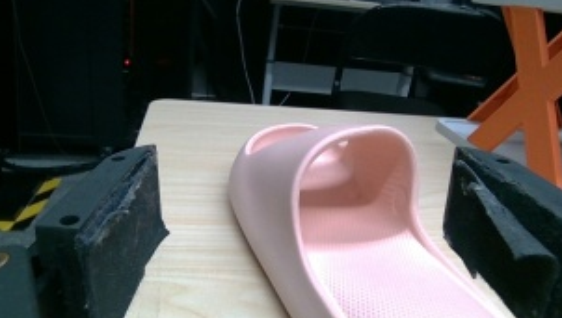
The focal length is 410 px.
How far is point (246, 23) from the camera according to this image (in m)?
2.101

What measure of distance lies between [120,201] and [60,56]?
1.584 m

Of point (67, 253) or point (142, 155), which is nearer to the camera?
point (67, 253)

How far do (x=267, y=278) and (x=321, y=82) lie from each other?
1979 mm

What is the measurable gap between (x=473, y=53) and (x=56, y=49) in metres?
1.363

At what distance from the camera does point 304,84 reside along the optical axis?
215.5 cm

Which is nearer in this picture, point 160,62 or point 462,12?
point 462,12

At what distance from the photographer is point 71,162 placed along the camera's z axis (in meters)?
1.551

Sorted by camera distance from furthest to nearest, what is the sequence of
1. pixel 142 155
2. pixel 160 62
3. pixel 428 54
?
pixel 160 62, pixel 428 54, pixel 142 155

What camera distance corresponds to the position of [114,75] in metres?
1.512

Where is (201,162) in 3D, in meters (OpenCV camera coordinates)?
(-0.071, 0.003, 0.362)

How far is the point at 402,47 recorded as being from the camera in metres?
1.130

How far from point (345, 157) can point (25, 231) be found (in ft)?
3.995

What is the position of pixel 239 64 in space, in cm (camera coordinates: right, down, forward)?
(-23.0, -51.8, 219.2)

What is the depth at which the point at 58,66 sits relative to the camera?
1.424 m

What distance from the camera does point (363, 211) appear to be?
0.898 feet

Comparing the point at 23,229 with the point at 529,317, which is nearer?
the point at 529,317

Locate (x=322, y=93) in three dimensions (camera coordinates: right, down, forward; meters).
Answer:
(0.223, -0.349, 2.168)

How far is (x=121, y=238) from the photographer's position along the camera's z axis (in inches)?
3.01

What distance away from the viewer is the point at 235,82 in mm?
2231

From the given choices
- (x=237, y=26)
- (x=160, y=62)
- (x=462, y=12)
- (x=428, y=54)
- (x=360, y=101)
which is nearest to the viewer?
(x=462, y=12)

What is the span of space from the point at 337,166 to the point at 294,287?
0.142m

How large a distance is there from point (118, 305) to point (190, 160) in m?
0.291
